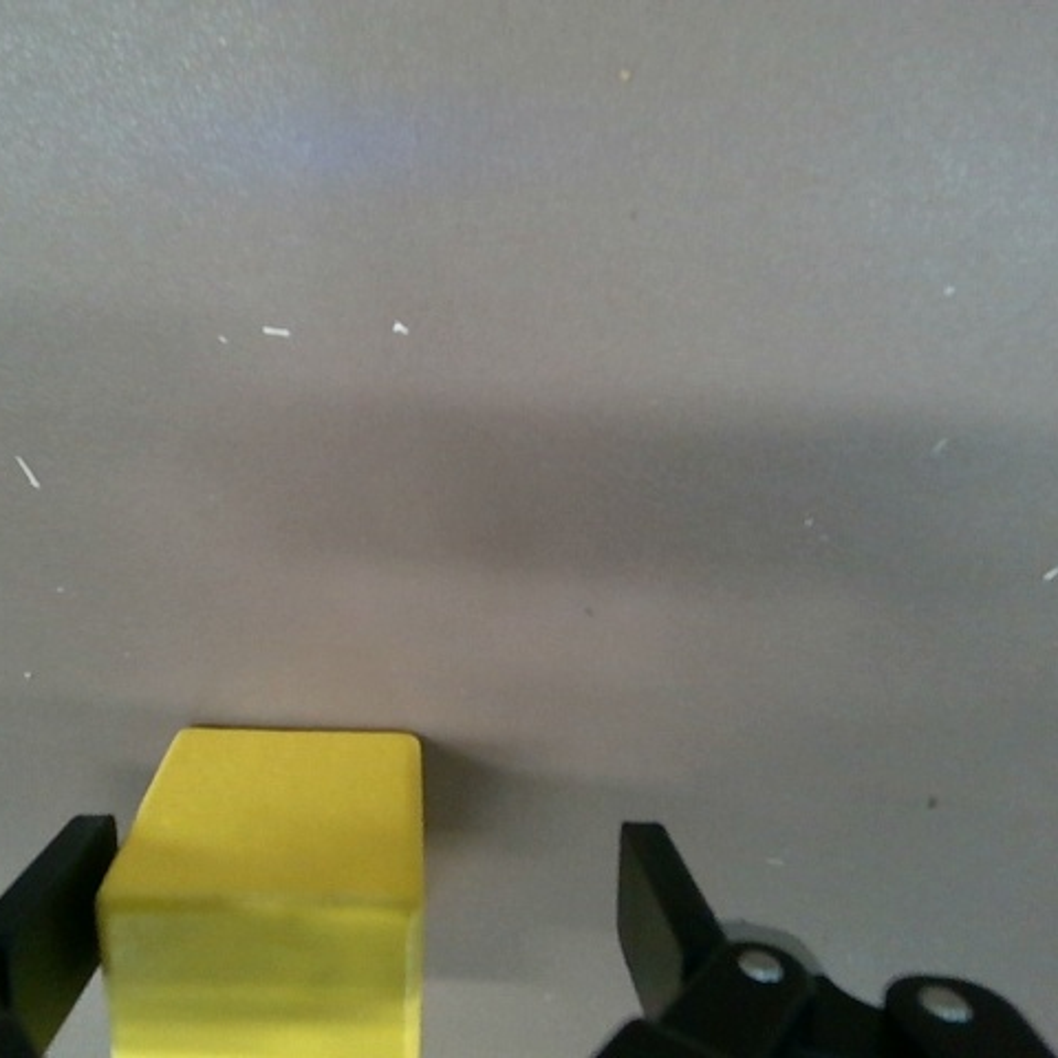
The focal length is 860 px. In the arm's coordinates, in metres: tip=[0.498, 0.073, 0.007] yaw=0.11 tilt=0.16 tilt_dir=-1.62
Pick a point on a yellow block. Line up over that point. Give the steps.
Yellow block: at (287, 882)
Going straight down, the gripper lands at: (376, 842)
Error right in the image ≈ -0.010 m
Error up in the image ≈ 0.016 m, after correcting for the viewing angle (in raw pixels, the point is below the landing spot)
Image right, in the arm's axes = (cos(yaw), sin(yaw)) = (cos(0.11), sin(0.11)) = (0.994, 0.110)
Image up, in the arm's axes = (-sin(yaw), cos(yaw)) = (-0.110, 0.994)
Move = error right · image right + error up · image up = -0.010 · (0.994, 0.110) + 0.016 · (-0.110, 0.994) = (-0.012, 0.015) m
New position = tip + move = (0.498, 0.073) + (-0.012, 0.015) = (0.486, 0.088) m
Distance to move = √((-0.012)² + 0.015²) = 0.019 m
Lined up before moving (within 0.02 m)? 0.019 < 0.02, so yes
